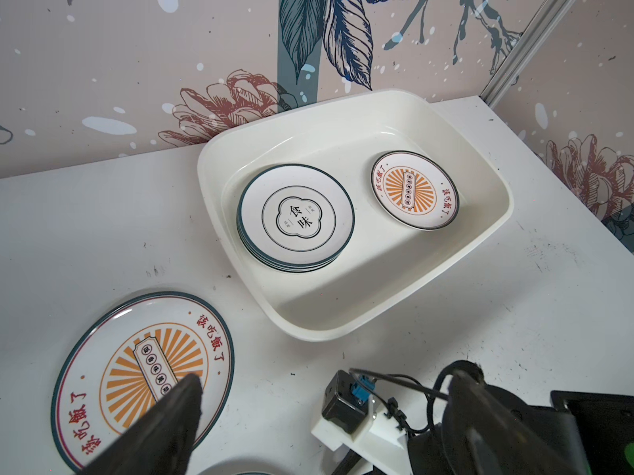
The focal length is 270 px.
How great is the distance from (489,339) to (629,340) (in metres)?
0.277

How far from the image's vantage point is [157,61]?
39.0 cm

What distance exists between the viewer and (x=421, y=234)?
0.481 meters

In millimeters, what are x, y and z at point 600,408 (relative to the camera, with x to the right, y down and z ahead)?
(199, 112, 184)

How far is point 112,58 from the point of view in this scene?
1.193ft

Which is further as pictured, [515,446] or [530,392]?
[530,392]

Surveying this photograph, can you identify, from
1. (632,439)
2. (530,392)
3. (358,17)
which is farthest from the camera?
(358,17)

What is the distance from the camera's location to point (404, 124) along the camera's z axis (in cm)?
57.2

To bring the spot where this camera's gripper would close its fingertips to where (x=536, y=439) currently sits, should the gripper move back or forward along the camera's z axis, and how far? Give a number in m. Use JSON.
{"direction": "back", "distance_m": 0.030}

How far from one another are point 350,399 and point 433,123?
19.93 inches

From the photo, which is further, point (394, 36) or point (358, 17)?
point (394, 36)

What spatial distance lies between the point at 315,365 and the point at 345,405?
0.149 meters

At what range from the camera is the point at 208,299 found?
375 millimetres

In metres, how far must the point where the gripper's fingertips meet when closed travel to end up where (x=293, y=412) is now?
0.278

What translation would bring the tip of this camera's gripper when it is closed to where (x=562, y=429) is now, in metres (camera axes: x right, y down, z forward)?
(0.133, 0.050, 0.051)

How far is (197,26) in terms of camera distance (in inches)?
14.83

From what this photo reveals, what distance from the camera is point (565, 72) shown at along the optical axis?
61.1 centimetres

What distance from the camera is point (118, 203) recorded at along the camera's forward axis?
0.419m

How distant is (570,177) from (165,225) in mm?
923

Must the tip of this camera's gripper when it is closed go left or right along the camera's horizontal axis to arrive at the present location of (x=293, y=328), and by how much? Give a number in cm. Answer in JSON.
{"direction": "left", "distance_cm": 2.6}

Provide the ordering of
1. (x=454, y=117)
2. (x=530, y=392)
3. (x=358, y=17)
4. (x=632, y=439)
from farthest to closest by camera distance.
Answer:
1. (x=454, y=117)
2. (x=358, y=17)
3. (x=530, y=392)
4. (x=632, y=439)

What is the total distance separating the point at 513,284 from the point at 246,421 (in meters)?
0.470

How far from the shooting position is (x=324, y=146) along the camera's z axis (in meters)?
0.532

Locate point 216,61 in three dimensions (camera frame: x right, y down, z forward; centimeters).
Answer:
(-15.9, -26.1, 42.3)

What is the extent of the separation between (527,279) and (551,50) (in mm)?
550

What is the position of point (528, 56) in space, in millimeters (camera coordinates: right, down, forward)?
(547, -438, 666)

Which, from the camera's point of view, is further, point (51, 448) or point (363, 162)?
point (363, 162)
